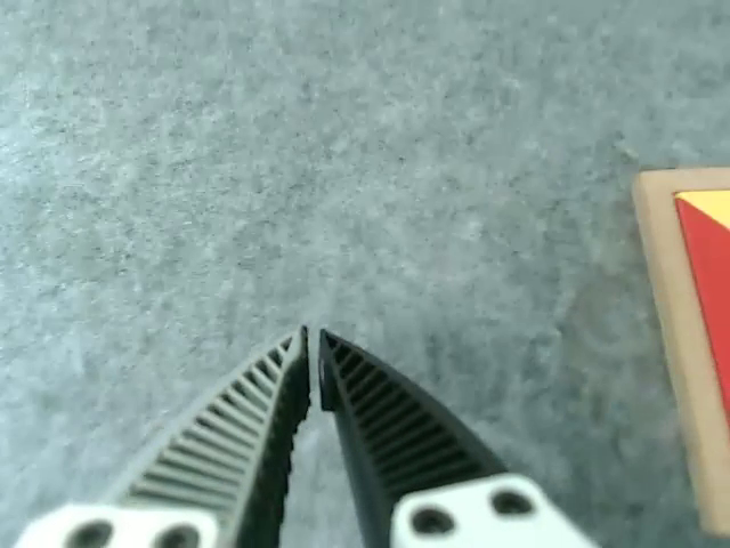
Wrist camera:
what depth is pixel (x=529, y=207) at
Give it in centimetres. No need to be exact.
18
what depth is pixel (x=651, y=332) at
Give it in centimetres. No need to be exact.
17
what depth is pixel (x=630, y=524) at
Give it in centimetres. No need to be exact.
15
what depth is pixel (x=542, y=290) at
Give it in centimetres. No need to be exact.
17
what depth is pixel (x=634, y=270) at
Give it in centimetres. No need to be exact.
17
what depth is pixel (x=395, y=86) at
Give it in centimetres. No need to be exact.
20
